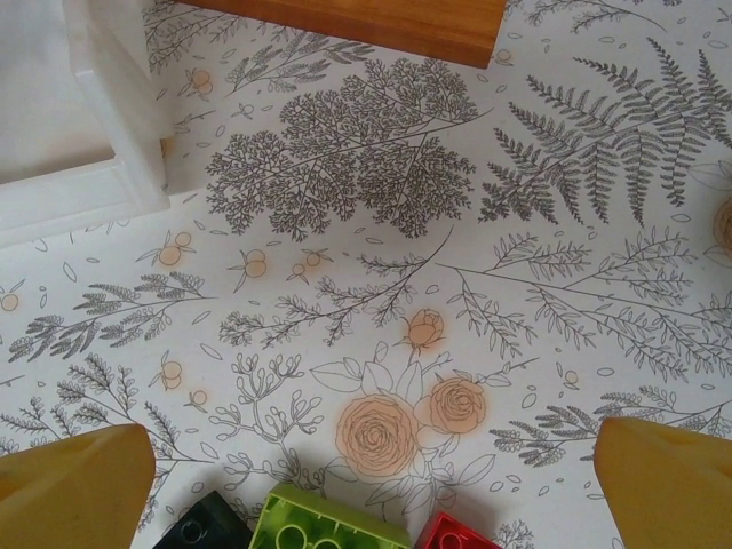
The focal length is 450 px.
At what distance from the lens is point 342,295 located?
0.23m

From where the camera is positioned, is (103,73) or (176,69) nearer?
(103,73)

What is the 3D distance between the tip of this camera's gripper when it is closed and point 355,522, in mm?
119

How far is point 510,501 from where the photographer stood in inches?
8.03

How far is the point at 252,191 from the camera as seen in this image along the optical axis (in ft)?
0.80

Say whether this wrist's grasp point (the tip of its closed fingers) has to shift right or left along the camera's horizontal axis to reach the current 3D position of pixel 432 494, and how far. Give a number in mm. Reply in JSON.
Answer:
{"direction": "right", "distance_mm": 28}

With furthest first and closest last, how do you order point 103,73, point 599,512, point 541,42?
point 541,42 > point 599,512 > point 103,73

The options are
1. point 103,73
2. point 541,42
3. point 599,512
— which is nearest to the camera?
point 103,73

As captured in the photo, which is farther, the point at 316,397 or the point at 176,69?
the point at 176,69

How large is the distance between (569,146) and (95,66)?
22.6cm

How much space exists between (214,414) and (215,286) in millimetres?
64

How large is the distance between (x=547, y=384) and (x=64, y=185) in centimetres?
24.3

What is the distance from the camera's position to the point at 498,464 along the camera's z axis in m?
0.21

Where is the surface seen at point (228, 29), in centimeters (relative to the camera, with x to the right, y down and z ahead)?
(-8.5, -14.7, 26.6)

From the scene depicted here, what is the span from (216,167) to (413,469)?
0.617ft

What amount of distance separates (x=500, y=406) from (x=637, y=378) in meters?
0.07

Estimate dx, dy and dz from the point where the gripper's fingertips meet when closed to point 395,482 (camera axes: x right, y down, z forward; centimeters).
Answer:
(1.1, 6.2, 11.5)

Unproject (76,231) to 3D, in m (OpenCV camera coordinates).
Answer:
(-0.161, -0.023, 0.243)

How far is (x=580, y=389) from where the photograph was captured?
0.21m

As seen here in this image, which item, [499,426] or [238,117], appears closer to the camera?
[499,426]

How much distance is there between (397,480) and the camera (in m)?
0.21

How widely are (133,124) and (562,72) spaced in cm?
22.5

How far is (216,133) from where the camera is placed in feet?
0.83

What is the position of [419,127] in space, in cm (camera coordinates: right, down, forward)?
(2.7, -8.1, 24.6)

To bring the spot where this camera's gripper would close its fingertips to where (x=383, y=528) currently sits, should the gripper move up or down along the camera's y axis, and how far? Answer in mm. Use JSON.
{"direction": "down", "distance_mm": 76}

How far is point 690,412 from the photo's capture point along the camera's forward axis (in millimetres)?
208

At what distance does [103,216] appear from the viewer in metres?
0.21
